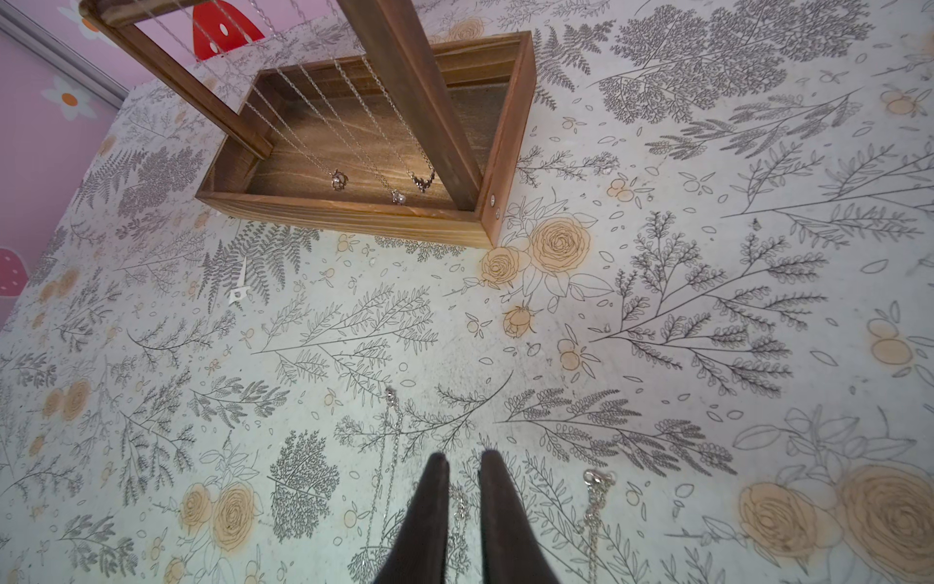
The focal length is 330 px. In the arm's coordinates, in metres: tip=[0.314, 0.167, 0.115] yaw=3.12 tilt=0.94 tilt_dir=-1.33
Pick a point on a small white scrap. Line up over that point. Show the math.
Small white scrap: pixel (238, 292)
Where the gripper would land: (518, 463)
Gap right in the image ≈ -0.261 m
Gap up in the image ≈ 0.128 m
Image right, in the arm's axes = (cos(yaw), sin(yaw)) = (cos(3.12), sin(3.12)) = (-1.000, 0.022)
Image up, in the arm's axes = (-sin(yaw), cos(yaw)) = (-0.022, -1.000)
Move = gap right × image right + gap up × image up = -0.261 × (-1.000, 0.022) + 0.128 × (-0.022, -1.000) = (0.258, -0.134) m
Goal = tip + move = (0.314, 0.167) + (0.258, -0.134) = (0.572, 0.033) m
Distance to move = √(0.258² + (-0.134)²) = 0.291 m
Lined up already (within 0.02 m)? 0.291 ≥ 0.02, so no
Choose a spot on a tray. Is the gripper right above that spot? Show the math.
Tray: pixel (353, 219)
Where the gripper would land: (518, 463)
Gap right in the image ≈ -0.110 m
Gap up in the image ≈ 0.151 m
Image right, in the arm's axes = (cos(yaw), sin(yaw)) = (cos(3.12), sin(3.12)) = (-1.000, 0.022)
Image up, in the arm's axes = (-sin(yaw), cos(yaw)) = (-0.022, -1.000)
Move = gap right × image right + gap up × image up = -0.110 × (-1.000, 0.022) + 0.151 × (-0.022, -1.000) = (0.107, -0.153) m
Goal = tip + move = (0.314, 0.167) + (0.107, -0.153) = (0.421, 0.014) m
Distance to move = √(0.107² + (-0.153)²) = 0.187 m
Lined up (within 0.02 m)? 0.187 ≥ 0.02, so no
